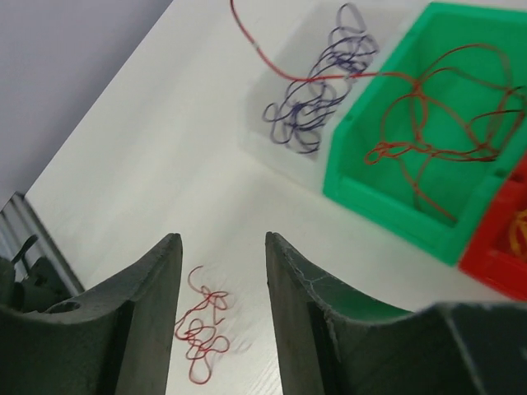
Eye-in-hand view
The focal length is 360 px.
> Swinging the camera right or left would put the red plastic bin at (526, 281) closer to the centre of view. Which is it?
Right.
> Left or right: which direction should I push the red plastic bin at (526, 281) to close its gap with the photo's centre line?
Left.
